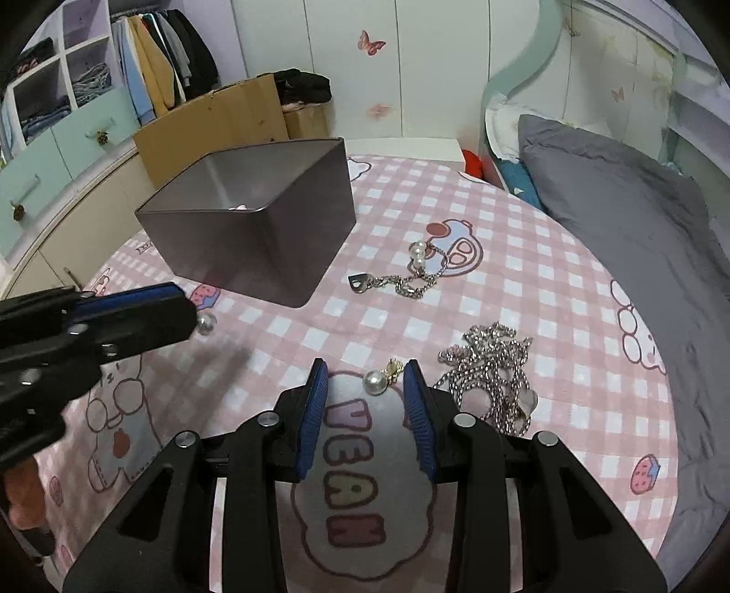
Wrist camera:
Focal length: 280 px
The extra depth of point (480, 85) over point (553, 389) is 80.1 centimeters.
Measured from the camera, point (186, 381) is 13.6 centimeters away.
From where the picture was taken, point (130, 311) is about 7.1 centimeters away.
